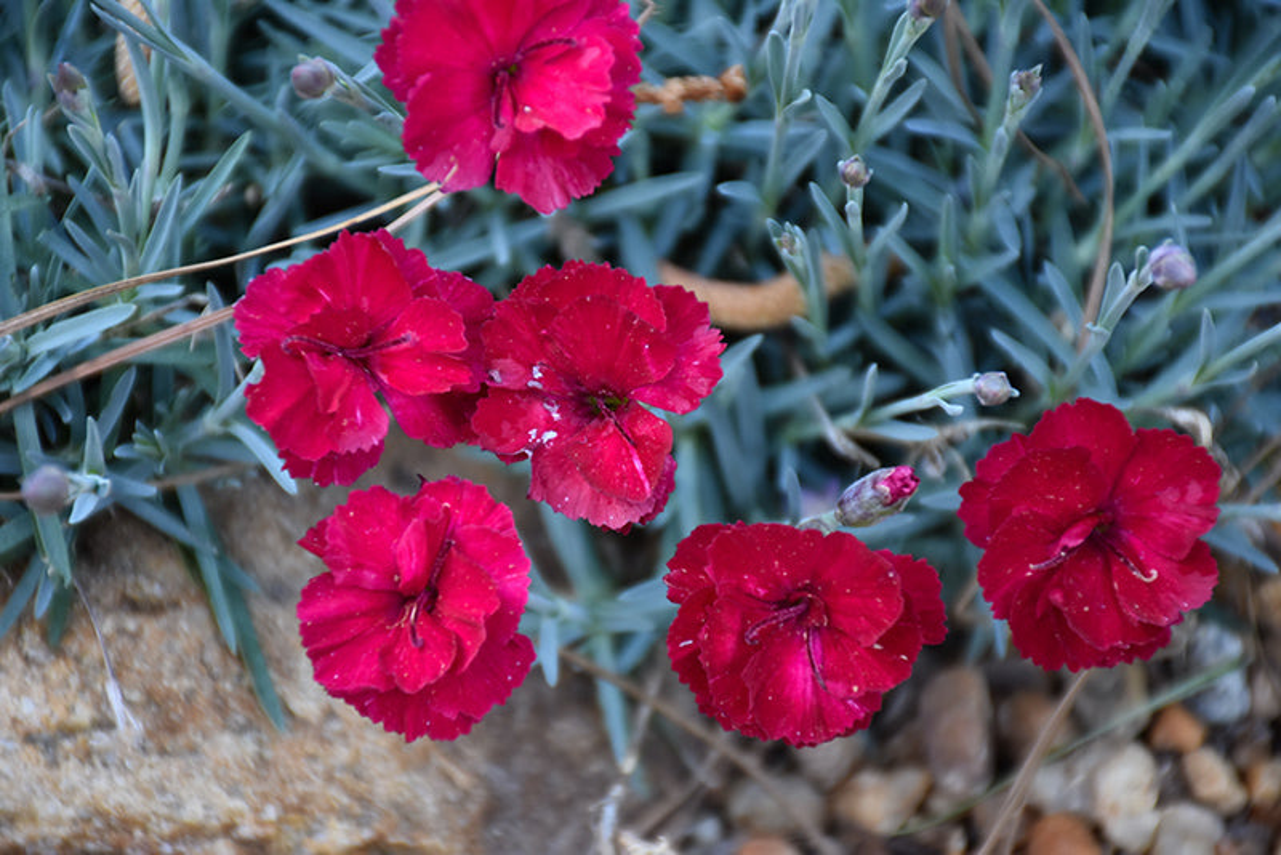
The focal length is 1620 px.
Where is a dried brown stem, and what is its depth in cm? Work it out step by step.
Position in the image: (758, 295)
Edge pixels: (660, 280), (857, 282)
Size in pixels = √((857 − 660)² + (282 − 280)²) = 197 px
Physical size ≈ 3.5 cm
Depth = focal length × physical size ÷ size in pixels = 1620 × 3.5 ÷ 197 = 28.8 cm
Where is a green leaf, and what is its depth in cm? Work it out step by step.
Position in the image: (79, 329)
Edge pixels: (28, 348), (136, 306)
Size in pixels = √((136 − 28)² + (348 − 306)²) = 116 px
Physical size ≈ 1.8 cm
Depth = focal length × physical size ÷ size in pixels = 1620 × 1.8 ÷ 116 = 25.1 cm
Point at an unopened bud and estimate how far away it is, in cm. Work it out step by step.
Position in the image: (876, 495)
Edge pixels: (836, 517), (915, 474)
Size in pixels = √((915 − 836)² + (517 − 474)²) = 90 px
Physical size ≈ 1.2 cm
Depth = focal length × physical size ÷ size in pixels = 1620 × 1.2 ÷ 90 = 21.6 cm
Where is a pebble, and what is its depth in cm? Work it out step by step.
Position in the image: (958, 735)
Edge pixels: (956, 668), (956, 804)
Size in pixels = 804 − 668 = 136 px
Physical size ≈ 2.4 cm
Depth = focal length × physical size ÷ size in pixels = 1620 × 2.4 ÷ 136 = 28.6 cm
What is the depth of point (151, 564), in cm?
27.0
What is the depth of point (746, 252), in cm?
30.0
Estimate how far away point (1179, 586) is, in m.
0.221
